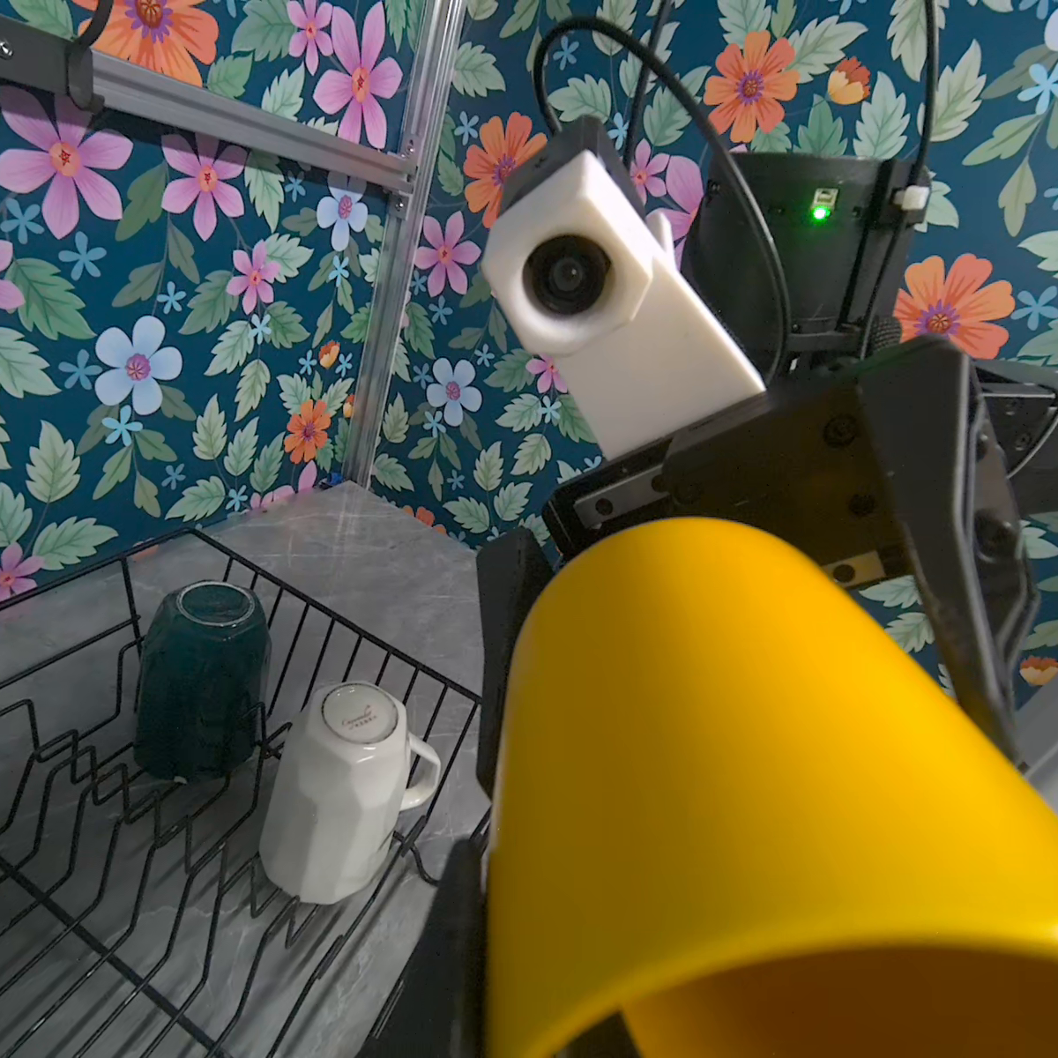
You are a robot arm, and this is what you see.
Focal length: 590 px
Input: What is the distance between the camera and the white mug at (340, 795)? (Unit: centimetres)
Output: 34 cm
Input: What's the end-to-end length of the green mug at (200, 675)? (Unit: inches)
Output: 5 in
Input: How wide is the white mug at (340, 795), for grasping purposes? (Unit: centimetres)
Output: 9 cm
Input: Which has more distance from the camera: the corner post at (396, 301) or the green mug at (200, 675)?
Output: The corner post
